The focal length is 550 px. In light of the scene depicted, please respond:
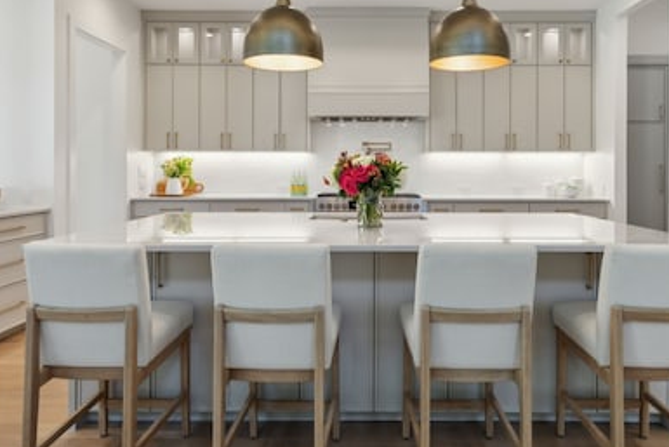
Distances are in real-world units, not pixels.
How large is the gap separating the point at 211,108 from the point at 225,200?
3.35 ft

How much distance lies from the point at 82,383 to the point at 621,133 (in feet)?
15.7

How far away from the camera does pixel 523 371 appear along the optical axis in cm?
186

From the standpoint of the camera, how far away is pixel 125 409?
6.31 ft

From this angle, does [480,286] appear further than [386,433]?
No

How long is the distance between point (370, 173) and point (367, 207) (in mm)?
167

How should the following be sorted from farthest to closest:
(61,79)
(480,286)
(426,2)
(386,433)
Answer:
(426,2) → (61,79) → (386,433) → (480,286)

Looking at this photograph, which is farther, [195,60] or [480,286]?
[195,60]

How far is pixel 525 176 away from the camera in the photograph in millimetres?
5817

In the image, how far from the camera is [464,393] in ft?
8.38

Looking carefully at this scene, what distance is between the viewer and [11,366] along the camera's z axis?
11.2 feet

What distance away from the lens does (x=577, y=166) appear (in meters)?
5.75

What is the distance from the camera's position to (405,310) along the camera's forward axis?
7.39ft

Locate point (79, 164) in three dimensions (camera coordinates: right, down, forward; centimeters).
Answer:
(-237, -57, 524)

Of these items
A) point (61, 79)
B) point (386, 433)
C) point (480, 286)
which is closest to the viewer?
point (480, 286)

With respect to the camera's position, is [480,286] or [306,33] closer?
[480,286]

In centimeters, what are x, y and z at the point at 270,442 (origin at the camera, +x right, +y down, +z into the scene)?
(-26, 91, 244)

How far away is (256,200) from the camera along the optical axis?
17.6 ft

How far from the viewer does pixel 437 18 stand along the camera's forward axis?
5.37 meters

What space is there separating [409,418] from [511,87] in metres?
4.03

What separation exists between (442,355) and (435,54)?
1.46 m

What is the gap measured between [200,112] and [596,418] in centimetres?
451

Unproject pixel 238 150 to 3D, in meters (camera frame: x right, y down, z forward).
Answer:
(-0.97, -0.76, 5.66)
